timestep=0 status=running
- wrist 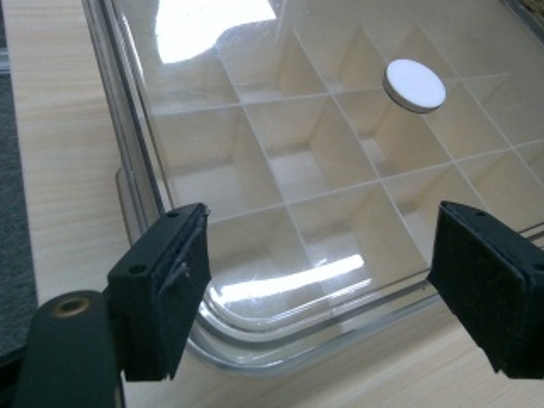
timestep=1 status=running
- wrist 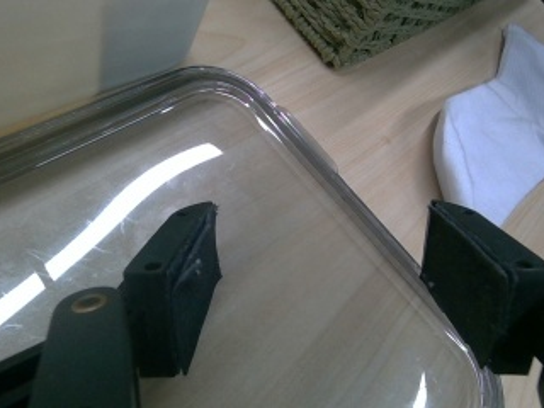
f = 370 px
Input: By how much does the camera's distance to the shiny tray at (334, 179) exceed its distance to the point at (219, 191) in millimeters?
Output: 25 mm
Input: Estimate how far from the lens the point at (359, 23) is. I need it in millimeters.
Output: 181 mm
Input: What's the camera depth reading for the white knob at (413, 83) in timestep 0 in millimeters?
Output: 191 mm
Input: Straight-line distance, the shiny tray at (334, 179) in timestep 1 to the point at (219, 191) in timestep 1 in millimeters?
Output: 56 mm
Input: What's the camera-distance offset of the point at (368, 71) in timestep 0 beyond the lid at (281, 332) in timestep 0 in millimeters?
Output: 146 mm
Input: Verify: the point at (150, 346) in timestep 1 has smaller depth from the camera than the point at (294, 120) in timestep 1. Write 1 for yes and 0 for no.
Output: 1
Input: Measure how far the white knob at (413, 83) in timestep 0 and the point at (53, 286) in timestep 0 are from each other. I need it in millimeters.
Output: 208 mm
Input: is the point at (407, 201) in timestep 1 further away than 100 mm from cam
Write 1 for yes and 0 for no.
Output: 1
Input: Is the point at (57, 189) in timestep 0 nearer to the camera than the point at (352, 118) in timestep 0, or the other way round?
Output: the point at (57, 189) in timestep 0
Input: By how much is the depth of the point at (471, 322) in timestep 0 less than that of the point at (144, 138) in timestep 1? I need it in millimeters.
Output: 62 mm
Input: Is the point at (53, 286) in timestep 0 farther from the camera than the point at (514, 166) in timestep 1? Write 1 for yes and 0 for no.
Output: 0
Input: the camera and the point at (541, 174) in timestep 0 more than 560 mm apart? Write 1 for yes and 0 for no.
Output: 0
